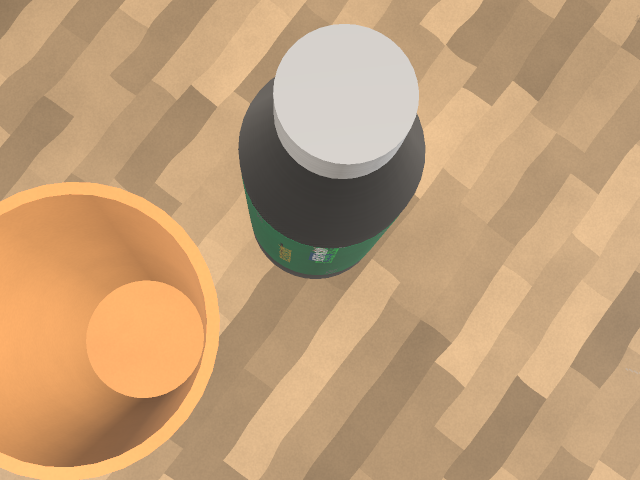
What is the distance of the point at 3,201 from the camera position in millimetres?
183

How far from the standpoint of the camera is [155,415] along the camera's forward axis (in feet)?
0.728

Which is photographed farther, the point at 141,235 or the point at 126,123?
the point at 126,123

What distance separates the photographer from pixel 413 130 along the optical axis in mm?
189

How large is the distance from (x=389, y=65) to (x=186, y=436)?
0.565 feet

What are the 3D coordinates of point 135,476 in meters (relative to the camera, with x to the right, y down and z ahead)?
(-0.066, 0.084, 0.277)

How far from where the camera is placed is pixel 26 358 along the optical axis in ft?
0.743

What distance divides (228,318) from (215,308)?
0.349ft

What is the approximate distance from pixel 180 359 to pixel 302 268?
0.058 m

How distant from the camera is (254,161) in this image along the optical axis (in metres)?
0.190

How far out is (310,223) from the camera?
191 millimetres

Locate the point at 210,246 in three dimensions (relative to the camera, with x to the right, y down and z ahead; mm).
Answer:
(-41, 2, 291)

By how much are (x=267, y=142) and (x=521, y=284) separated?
0.150 meters

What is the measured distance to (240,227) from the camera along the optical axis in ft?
0.960

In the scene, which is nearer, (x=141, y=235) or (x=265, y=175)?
(x=265, y=175)

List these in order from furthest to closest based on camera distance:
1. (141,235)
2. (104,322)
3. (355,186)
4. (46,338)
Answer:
(104,322) > (46,338) > (141,235) > (355,186)

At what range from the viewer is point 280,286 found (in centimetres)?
29.0

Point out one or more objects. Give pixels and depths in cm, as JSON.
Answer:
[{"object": "bottle", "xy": [331, 150], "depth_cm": 15.7}]
